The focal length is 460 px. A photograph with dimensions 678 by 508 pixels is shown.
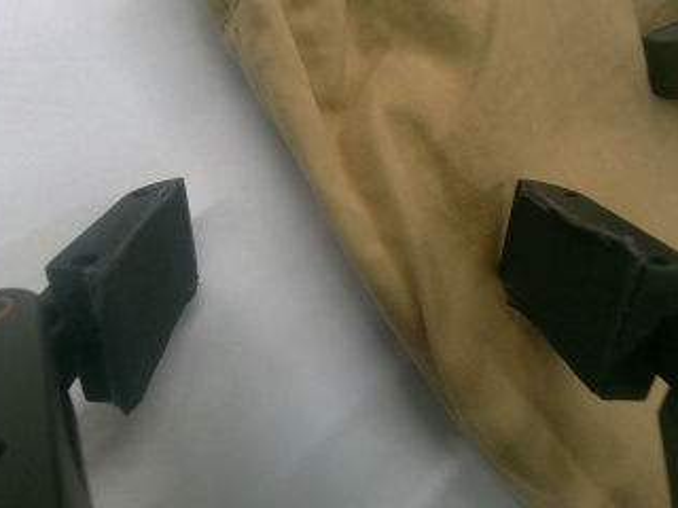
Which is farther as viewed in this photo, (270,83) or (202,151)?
(202,151)

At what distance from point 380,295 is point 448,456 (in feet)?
0.141

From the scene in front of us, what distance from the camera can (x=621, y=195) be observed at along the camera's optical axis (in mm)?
121

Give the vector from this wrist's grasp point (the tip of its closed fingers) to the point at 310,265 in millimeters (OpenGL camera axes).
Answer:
(-7, -7, -2)

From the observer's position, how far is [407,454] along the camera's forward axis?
10.2 centimetres

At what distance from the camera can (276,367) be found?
0.331 ft

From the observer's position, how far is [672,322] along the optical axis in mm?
72

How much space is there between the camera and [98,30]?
0.116 metres

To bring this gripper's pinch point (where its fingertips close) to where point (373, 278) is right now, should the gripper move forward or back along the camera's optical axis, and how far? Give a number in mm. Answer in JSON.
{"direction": "back", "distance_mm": 18}

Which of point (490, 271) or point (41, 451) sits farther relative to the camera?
point (490, 271)

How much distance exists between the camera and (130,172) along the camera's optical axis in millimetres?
106

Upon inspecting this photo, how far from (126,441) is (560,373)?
9.0 centimetres

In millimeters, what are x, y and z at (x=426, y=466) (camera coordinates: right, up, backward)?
(19, -47, -102)

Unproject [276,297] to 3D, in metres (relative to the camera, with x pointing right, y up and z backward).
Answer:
(-0.015, -0.010, -0.106)

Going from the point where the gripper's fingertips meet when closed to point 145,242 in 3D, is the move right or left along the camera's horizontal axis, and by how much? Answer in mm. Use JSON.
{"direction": "left", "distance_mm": 33}

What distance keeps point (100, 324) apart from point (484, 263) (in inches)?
3.00

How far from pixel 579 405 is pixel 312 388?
5.6 centimetres

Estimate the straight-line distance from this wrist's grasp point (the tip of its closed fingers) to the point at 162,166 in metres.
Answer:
0.045

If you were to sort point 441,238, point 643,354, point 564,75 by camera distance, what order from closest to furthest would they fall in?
point 643,354 → point 441,238 → point 564,75

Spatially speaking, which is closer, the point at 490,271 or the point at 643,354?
the point at 643,354

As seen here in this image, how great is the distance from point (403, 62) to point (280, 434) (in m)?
0.087

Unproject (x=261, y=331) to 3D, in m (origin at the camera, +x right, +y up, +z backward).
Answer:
(-0.017, -0.017, -0.103)

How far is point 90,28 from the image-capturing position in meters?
0.115

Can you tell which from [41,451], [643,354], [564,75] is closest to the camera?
[41,451]

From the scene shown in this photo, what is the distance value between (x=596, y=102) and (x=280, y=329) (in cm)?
10.0

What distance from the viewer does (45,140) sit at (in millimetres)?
104

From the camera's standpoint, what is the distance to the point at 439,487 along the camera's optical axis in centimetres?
10.1
